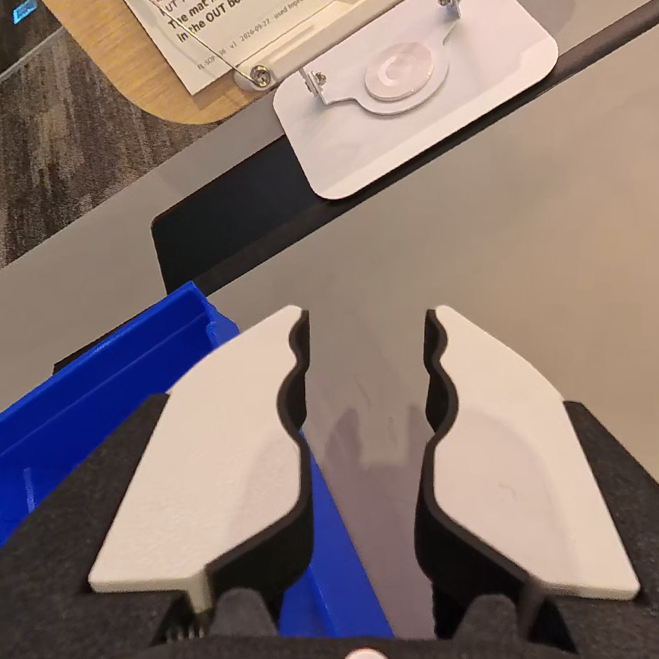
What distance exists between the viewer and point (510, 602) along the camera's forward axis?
5.7cm

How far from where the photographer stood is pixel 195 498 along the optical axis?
0.074 metres

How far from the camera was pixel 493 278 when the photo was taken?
1.094 feet

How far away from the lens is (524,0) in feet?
1.338

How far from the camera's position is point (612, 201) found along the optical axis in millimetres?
316

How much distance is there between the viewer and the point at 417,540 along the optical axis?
7.5 cm

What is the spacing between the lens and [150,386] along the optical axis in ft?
1.183

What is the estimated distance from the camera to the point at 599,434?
0.082 metres

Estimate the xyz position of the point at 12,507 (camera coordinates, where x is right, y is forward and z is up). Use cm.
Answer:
(-21.7, 35.6, -12.5)

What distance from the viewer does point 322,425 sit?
349 millimetres

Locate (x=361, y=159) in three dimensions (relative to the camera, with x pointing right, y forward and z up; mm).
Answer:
(30, 415, 143)

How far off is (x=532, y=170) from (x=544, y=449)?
12.77 inches

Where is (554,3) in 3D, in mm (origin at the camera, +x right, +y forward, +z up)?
(189, 393, 268)
